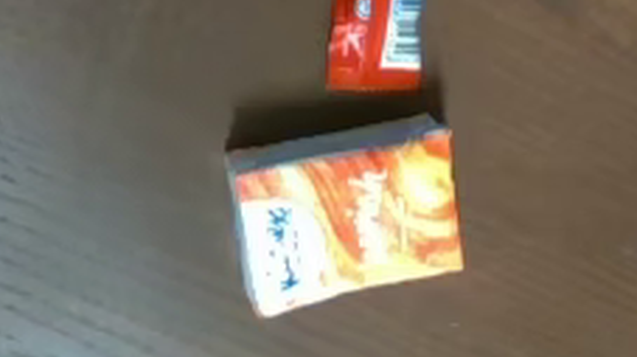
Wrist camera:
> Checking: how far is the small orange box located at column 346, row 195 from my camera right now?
The depth is 11.6 inches.
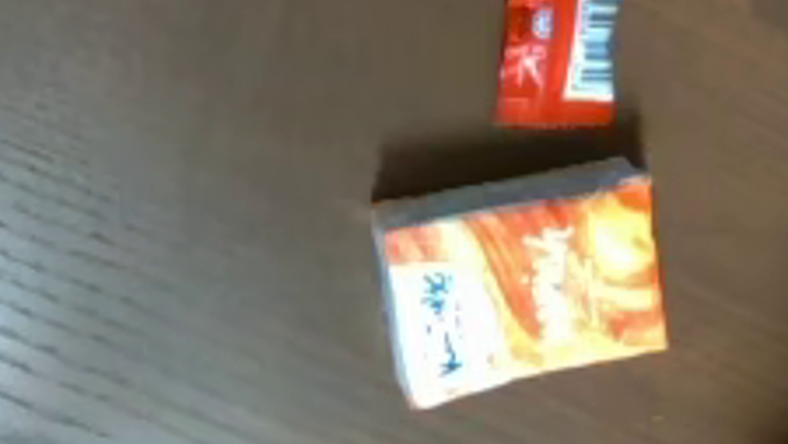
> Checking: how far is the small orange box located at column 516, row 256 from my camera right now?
The depth is 11.6 inches.
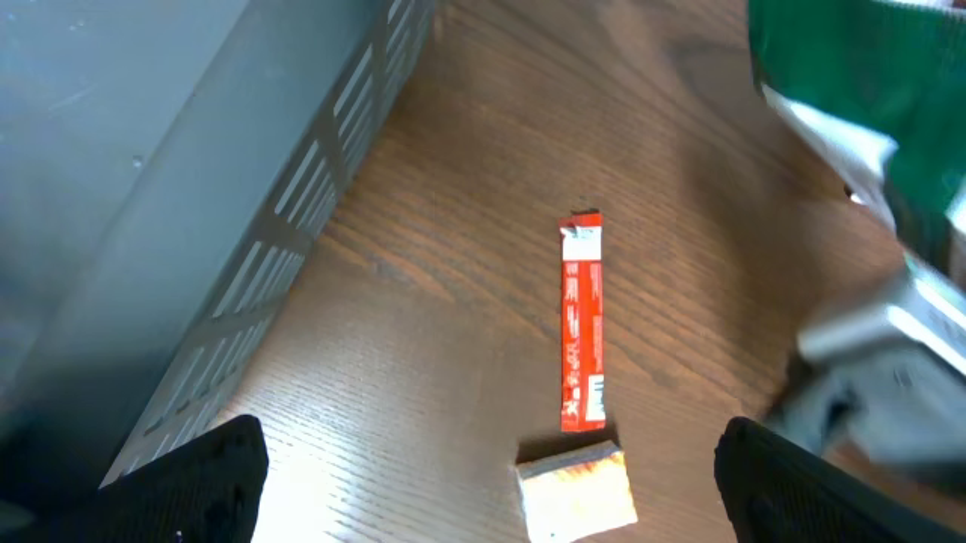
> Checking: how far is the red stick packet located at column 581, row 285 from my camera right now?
The depth is 14.0 inches.
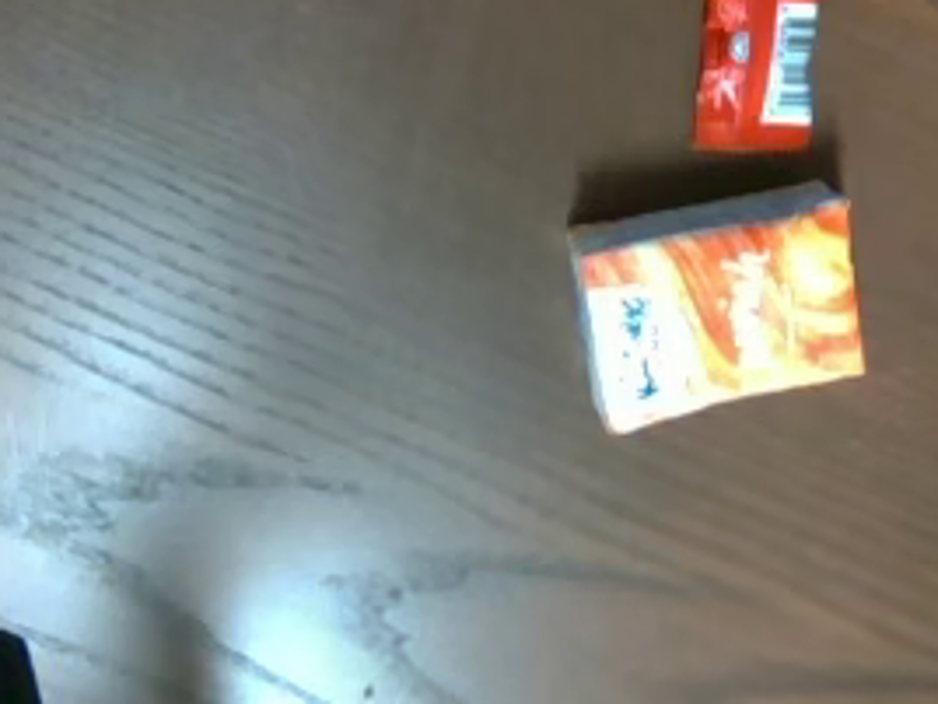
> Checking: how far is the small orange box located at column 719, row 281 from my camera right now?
The depth is 11.6 inches.
